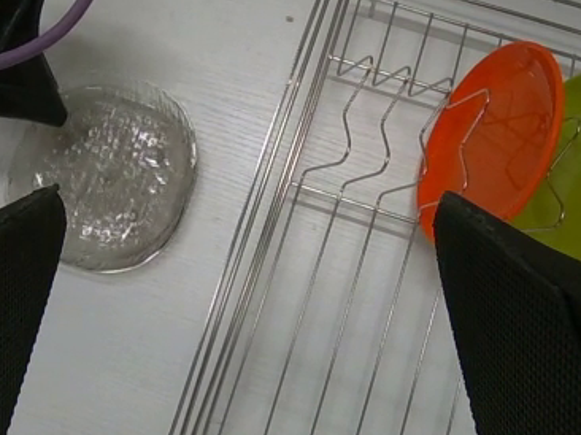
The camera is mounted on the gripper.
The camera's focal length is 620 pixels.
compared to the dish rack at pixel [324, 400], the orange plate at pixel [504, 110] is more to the right in this shot.
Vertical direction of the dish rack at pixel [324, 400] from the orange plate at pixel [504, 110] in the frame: down
